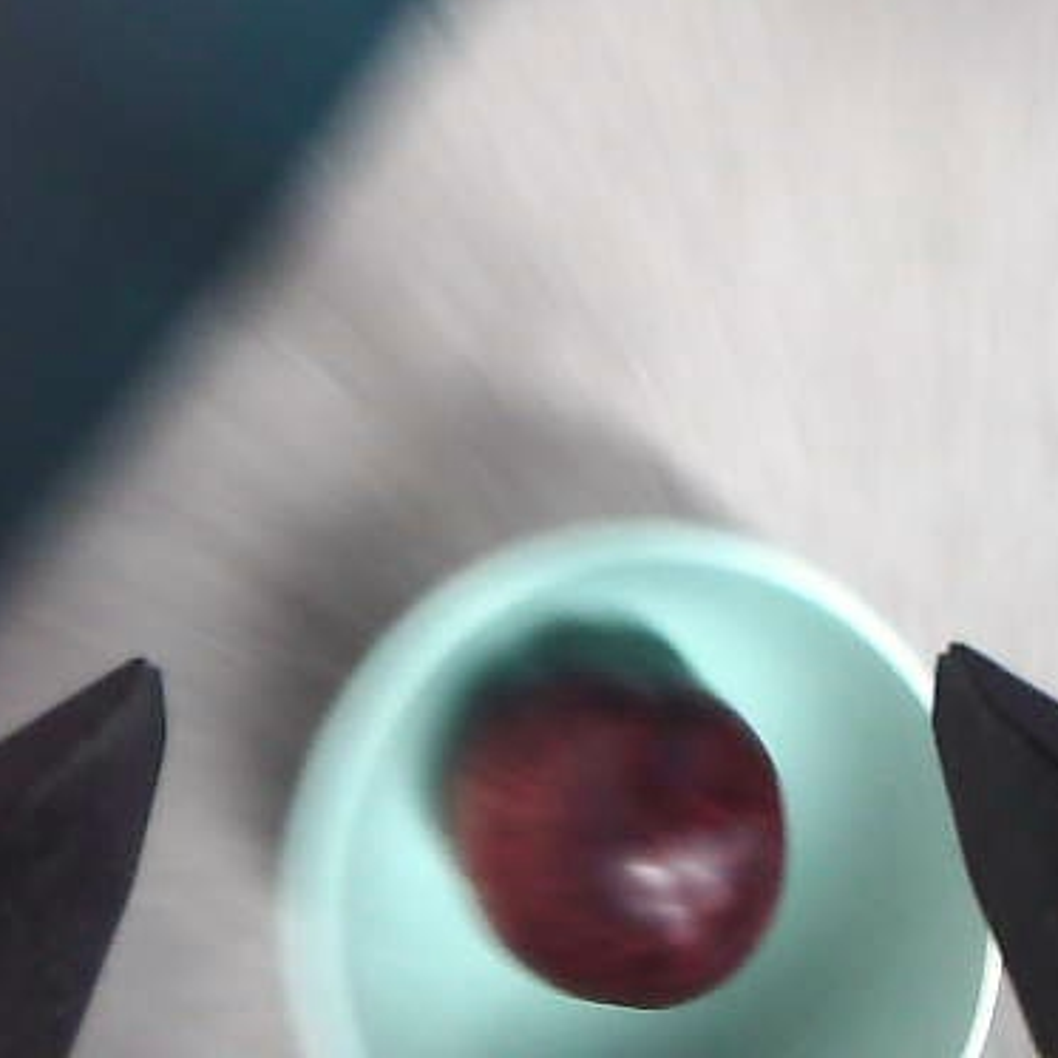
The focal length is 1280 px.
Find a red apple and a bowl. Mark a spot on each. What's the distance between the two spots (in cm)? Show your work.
Red apple: pixel (619, 815), depth ~ 21.4 cm
Bowl: pixel (877, 960), depth ~ 24.4 cm
Gap in the image plane ~ 6.2 cm
Depth gap = 24.4 - 21.4 = 3.0 cm
Distance = sqrt(gap in the image plane**2 + depth gap**2) = sqrt(6.2**2 + 3.0**2) = 6.9 cm
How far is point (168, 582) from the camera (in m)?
0.266
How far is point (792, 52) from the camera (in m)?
0.295
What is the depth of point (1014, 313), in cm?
29.4
